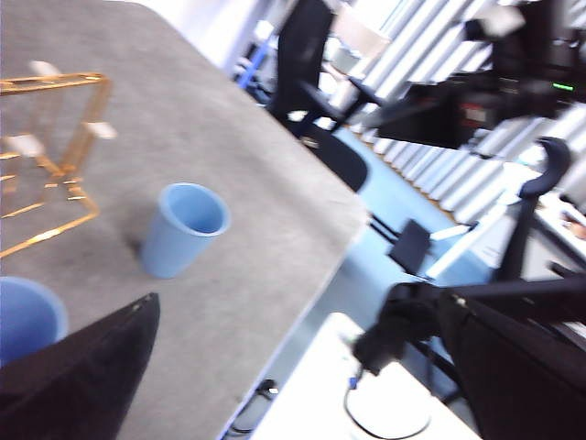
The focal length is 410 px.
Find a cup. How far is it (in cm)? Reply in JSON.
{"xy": [183, 229], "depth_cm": 47.1}
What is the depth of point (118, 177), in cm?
61.0
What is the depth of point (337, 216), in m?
0.901
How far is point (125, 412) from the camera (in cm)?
11.2
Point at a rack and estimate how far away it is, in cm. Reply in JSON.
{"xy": [49, 155], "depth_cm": 56.2}
